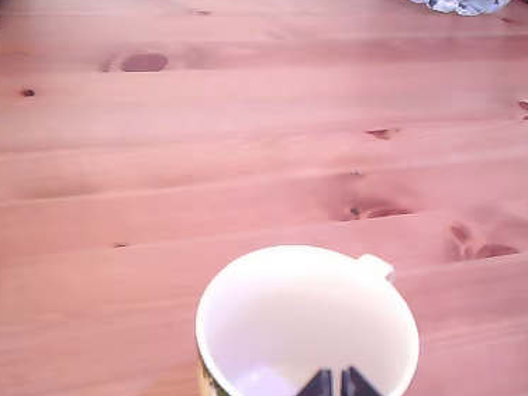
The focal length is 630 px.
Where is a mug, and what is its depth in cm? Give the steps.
Position in the image: (292, 312)
Edge pixels: (200, 374), (401, 298)
Apparent size = √((401 − 200)² + (374 − 298)²) = 215 px
Physical size ≈ 8.4 cm
Distance = focal length × physical size / apparent size = 630 × 8.4 / 215 = 24.6 cm
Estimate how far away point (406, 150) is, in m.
0.465
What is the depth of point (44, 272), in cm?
33.6
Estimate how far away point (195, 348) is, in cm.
31.5
